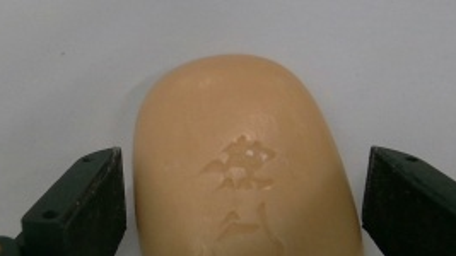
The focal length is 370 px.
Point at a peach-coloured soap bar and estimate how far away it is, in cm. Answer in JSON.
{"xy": [248, 217], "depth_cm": 7.9}
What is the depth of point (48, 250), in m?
0.065
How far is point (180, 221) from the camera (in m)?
0.080
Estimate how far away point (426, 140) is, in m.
0.124
